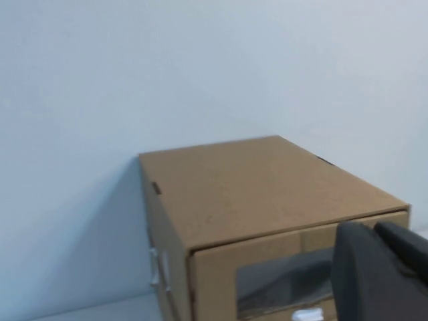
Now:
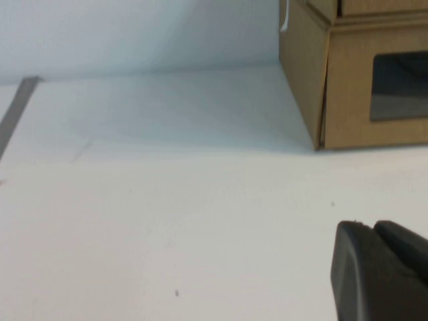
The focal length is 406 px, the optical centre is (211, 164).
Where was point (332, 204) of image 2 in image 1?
out of view
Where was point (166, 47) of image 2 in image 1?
[45, 301]
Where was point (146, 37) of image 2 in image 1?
[23, 296]
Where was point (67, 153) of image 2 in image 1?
out of view
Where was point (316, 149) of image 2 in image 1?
out of view
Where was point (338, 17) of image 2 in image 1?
out of view
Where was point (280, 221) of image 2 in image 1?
out of view
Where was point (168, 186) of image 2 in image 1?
out of view
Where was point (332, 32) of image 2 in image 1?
out of view
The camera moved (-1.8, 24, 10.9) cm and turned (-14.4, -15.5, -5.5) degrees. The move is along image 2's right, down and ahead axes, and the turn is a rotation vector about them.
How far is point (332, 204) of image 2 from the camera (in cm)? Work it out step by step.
Same point in image 1: out of view, so can't triangulate
Estimated depth ~ 38.3 cm
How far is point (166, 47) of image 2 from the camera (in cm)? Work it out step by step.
Same point in image 1: (45, 301)
Lens distortion: small
Without the rotation = (45, 301) rotated by (14.4, 15.5, 5.5) degrees = (162, 179)
Disparity in y = 179 - 47 = 132 px
Pixels from centre = 179 - 164 = 15 px
Depth = (focal length * move down - pixels from centre * move ahead) / disparity = (406 * 24 - 15 * 10.9) / 132 = (9744 - 163.5) / 132 = 9580.5 / 132 = 72.6 cm
